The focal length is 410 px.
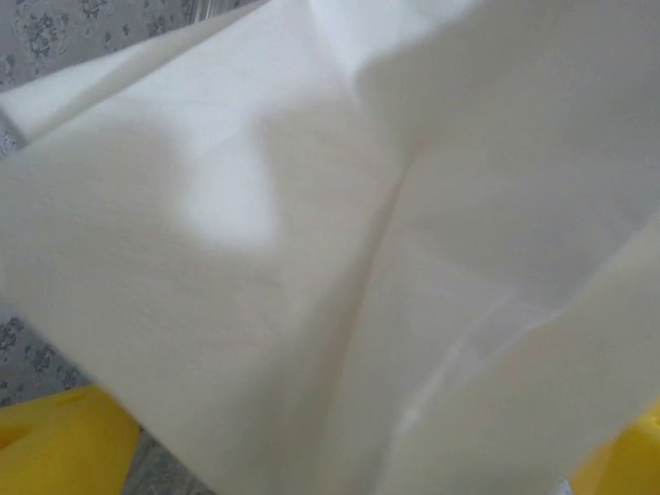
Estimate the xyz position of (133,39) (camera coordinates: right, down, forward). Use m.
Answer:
(-0.281, -0.291, 0.559)

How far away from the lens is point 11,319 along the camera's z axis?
0.545 meters

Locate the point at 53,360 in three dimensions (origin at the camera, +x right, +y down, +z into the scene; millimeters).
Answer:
(-449, 179, 637)

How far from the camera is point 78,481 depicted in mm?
74

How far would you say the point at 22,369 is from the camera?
0.588 m

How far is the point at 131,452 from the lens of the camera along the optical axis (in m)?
0.091

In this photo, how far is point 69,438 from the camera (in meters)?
0.071

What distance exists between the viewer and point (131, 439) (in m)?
0.092

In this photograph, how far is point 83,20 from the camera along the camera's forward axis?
51.8 cm

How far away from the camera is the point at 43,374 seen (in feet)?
2.064

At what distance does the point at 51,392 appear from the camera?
65.5cm

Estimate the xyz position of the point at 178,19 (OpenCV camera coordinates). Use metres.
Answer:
(-0.231, -0.340, 0.594)
